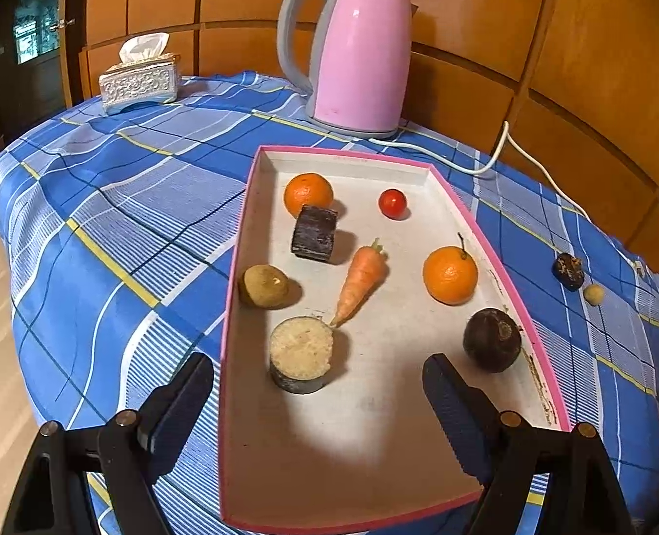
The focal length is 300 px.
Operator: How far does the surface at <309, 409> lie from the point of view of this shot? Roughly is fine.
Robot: 14 centimetres.
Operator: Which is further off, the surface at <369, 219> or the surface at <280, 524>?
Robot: The surface at <369, 219> is further away.
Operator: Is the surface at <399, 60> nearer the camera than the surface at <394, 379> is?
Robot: No.
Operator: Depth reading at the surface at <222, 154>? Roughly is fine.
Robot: 32 centimetres, roughly.
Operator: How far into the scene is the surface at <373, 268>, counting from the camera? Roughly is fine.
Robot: Its depth is about 19 centimetres.
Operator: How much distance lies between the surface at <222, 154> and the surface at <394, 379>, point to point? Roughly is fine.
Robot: It comes to 30 centimetres.
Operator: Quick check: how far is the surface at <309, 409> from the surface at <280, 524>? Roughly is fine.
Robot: 6 centimetres
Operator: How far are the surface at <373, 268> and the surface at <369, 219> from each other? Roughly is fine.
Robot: My estimate is 8 centimetres.
